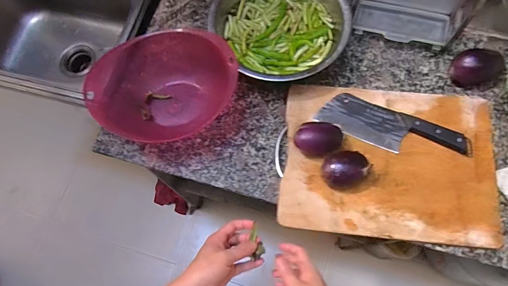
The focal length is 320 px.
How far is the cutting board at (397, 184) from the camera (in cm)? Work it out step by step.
Edges: (280, 182), (499, 200)
Physical size ≈ 41.9 cm
Size in pixels = √((499 − 280)² + (200 − 182)²) = 220 px
Distance from the camera = focal length × physical size ÷ size in pixels = 320 × 41.9 ÷ 220 = 60.9 cm
